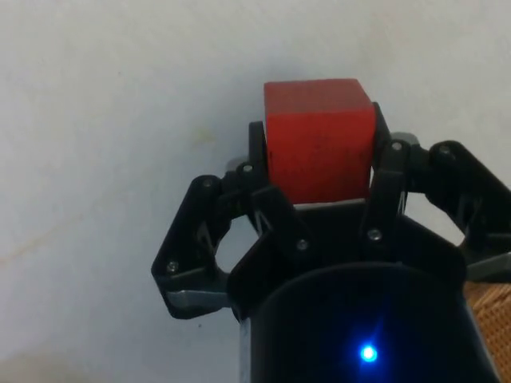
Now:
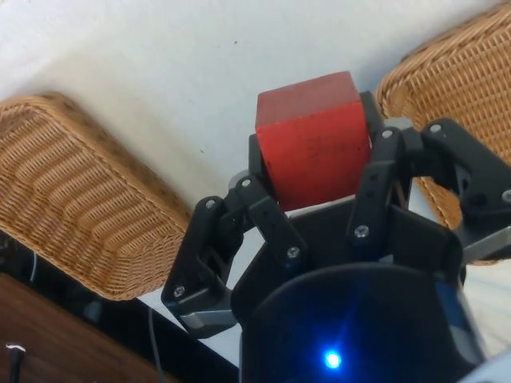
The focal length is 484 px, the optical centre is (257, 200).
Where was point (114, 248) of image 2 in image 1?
out of view
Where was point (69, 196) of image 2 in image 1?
out of view
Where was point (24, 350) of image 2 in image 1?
out of view
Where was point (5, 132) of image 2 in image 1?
out of view
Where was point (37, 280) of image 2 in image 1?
out of view
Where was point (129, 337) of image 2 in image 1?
out of view
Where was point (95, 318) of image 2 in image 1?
out of view
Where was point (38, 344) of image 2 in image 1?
out of view
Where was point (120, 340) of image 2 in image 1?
out of view
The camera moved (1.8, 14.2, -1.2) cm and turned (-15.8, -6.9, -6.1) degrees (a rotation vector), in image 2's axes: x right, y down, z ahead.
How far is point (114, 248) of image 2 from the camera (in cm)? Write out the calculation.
In image 1: out of view, so can't triangulate
Depth ≈ 69.1 cm
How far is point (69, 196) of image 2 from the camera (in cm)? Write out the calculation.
In image 1: out of view, so can't triangulate
Depth ≈ 62.6 cm
